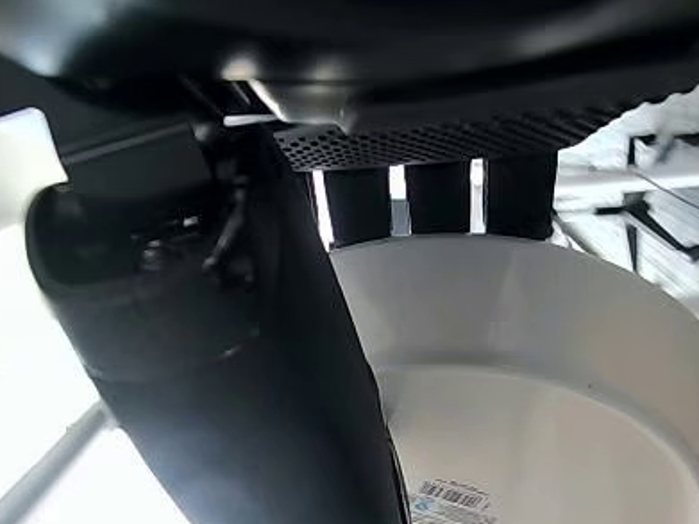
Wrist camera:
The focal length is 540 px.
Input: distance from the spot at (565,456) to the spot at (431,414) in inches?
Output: Approximately 1.3 inches.
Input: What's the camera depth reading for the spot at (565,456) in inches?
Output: The depth is 4.3 inches.
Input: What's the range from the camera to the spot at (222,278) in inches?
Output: Its depth is about 2.2 inches.
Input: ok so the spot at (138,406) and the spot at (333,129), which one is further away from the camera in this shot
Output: The spot at (333,129) is further away.
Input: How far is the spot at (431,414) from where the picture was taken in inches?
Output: It's 4.2 inches away.
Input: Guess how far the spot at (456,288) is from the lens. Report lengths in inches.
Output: 4.3 inches or so.
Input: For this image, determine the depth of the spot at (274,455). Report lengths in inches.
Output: Around 2.5 inches.
